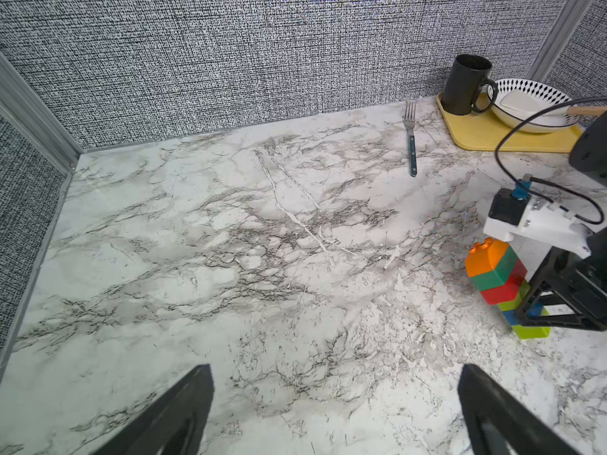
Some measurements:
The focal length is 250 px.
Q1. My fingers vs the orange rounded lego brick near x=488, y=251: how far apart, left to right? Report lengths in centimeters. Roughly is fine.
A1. right by 17 centimeters

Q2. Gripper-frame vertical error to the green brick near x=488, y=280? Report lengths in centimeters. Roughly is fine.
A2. down by 8 centimeters

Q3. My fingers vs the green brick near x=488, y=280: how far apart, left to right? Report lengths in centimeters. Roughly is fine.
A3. right by 18 centimeters

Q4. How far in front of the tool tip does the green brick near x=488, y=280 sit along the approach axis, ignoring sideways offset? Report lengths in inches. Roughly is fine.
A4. about 7 inches

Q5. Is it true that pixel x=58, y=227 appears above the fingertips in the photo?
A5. yes

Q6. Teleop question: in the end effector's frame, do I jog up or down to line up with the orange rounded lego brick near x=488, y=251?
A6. down

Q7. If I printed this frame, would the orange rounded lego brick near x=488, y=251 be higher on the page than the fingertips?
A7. yes

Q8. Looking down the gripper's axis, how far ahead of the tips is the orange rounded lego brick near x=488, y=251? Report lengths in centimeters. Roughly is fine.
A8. about 18 centimeters

